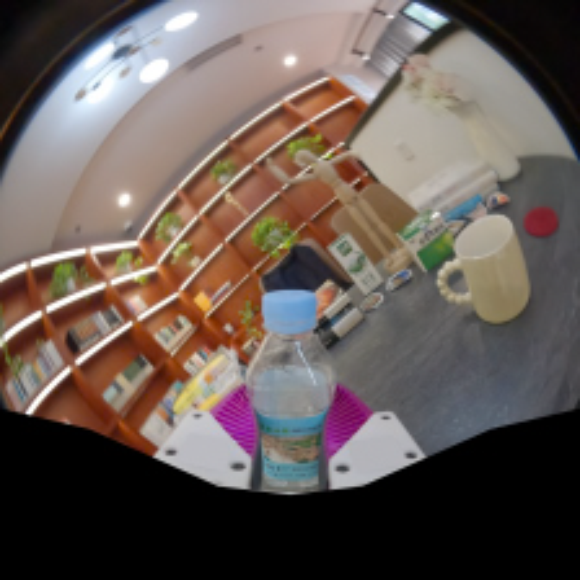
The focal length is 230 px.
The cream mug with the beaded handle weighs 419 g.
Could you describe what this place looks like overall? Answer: It is an indoor room with tall wooden shelves holding books and green plants, with light strips running along them. A dark grey table on the right holds a cream mug, a wooden figure, a white vase of flowers and various small items. In front, a clear plastic bottle with a blue cap stands out between the gripper's fingers.
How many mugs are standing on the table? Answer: There is one mug on the table.
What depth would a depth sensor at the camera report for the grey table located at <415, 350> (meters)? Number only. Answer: 0.22
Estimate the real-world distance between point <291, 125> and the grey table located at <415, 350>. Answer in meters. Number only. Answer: 2.66
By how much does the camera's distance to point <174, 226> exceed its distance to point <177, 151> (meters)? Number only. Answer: 0.44
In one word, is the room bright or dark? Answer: Bright
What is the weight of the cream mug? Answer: The cream mug weighs 419 g.
